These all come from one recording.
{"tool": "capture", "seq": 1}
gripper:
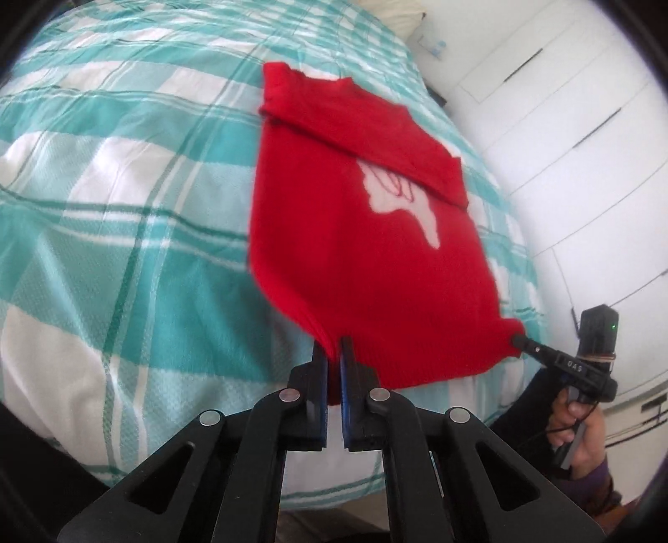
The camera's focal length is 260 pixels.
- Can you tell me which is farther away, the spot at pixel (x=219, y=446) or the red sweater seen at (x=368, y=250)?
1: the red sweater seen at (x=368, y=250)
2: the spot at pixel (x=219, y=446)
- 1
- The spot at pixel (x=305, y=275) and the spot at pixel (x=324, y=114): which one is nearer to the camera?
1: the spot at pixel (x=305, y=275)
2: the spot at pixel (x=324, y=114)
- 1
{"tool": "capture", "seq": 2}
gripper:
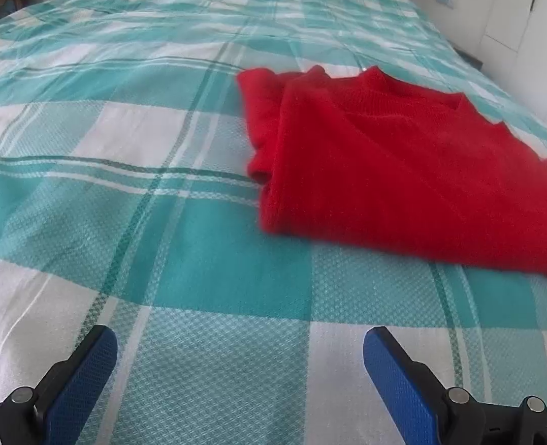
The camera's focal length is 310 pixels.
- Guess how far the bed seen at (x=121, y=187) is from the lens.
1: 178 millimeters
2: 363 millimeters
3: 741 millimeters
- 1
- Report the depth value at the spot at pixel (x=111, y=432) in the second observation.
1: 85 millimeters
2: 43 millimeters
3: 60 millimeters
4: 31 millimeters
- 1
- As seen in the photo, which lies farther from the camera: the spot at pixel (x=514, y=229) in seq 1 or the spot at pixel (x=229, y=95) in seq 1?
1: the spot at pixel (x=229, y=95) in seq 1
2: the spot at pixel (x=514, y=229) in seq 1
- 2
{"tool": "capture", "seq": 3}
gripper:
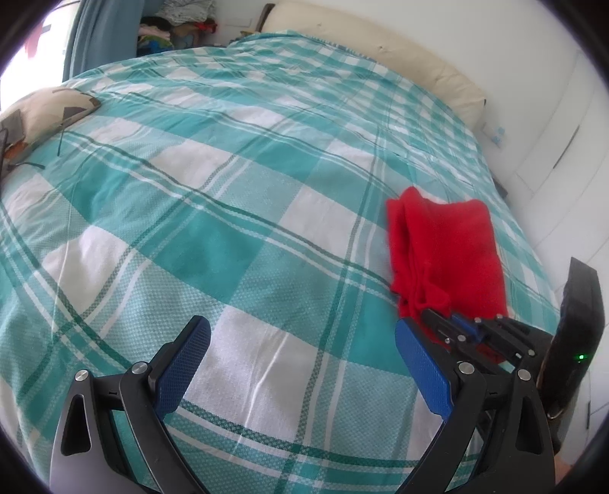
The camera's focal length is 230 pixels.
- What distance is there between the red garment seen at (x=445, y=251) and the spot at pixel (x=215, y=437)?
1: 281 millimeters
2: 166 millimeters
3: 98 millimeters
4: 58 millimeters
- 1
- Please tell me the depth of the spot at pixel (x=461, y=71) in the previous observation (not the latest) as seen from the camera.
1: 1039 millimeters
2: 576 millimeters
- 2
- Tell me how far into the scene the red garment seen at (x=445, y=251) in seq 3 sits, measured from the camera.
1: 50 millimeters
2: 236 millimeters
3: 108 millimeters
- 2
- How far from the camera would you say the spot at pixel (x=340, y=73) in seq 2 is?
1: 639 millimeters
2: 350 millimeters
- 2
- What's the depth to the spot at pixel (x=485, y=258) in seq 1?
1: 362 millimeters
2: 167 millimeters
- 1
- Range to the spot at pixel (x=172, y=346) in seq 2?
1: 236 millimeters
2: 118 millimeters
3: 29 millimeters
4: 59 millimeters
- 2
